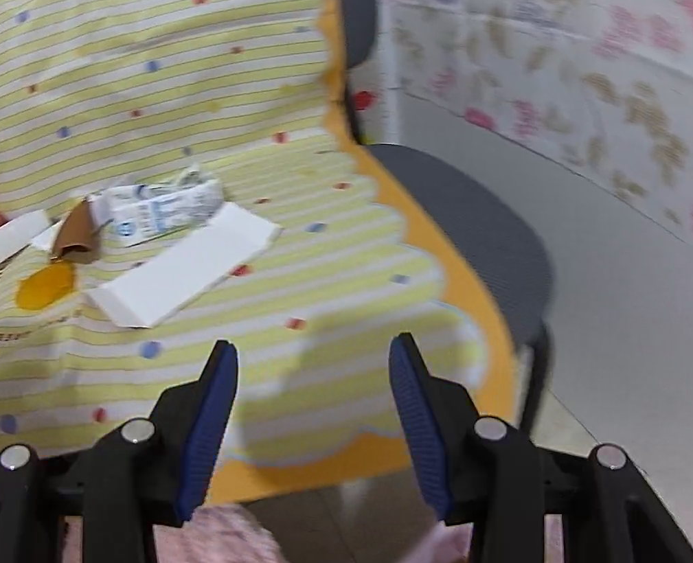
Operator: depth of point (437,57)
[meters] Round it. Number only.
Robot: 0.64
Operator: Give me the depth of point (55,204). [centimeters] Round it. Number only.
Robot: 44
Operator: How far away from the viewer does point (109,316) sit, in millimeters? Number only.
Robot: 285
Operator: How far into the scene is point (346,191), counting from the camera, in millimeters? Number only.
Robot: 400
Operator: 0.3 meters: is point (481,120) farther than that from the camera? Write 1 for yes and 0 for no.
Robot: 1
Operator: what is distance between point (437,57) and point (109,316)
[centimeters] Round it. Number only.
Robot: 64
